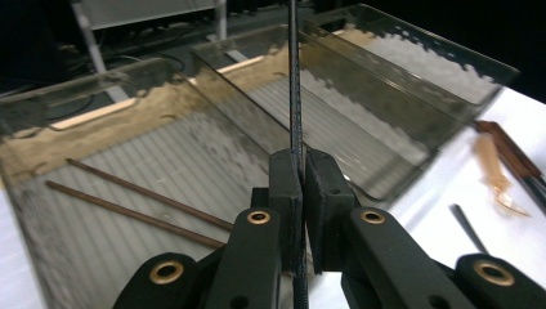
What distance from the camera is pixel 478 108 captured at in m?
0.30

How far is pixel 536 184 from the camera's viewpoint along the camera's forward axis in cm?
32.6

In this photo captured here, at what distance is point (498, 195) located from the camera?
315mm

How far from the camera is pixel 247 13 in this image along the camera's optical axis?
221.0 cm

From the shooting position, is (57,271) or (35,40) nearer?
(57,271)

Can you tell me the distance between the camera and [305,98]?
39.9 centimetres

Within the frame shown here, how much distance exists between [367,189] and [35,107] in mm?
325

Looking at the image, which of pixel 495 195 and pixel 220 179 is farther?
pixel 495 195

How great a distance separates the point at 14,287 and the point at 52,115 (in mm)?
145

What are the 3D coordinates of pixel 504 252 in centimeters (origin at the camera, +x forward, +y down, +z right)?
(26.6, 9.5, 22.2)

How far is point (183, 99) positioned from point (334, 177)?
0.25 m

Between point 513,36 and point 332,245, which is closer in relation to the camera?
point 332,245

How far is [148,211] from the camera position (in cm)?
25.3

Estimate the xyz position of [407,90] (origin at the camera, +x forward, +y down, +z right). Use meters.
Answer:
(0.331, -0.076, 0.160)

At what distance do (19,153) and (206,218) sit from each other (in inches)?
7.13

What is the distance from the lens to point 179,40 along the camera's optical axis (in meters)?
1.81

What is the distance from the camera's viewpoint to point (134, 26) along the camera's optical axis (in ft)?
5.58
